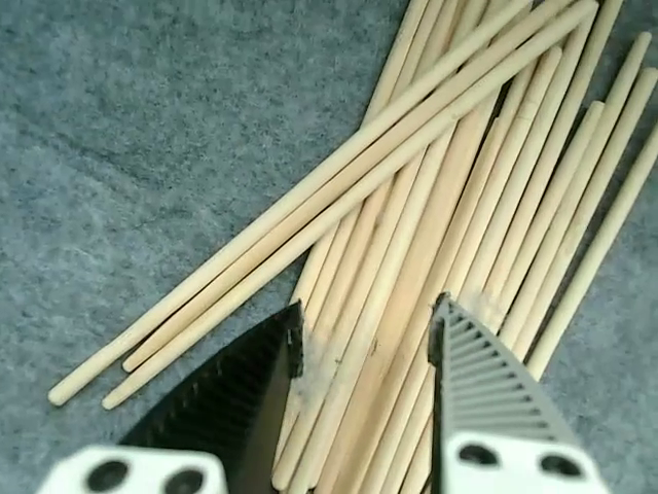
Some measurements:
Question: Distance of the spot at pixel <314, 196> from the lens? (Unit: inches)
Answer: Roughly 5.4 in.

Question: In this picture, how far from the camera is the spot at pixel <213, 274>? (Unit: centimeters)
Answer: 14.0 cm, roughly.

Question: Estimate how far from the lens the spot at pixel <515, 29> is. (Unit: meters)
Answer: It's 0.140 m away.

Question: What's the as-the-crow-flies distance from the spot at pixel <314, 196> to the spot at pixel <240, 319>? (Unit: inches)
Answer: That's roughly 1.8 in.

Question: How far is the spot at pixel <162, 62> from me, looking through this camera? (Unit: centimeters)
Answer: It's 14.0 cm away.

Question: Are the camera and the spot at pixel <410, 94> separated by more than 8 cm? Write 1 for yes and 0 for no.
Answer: 1

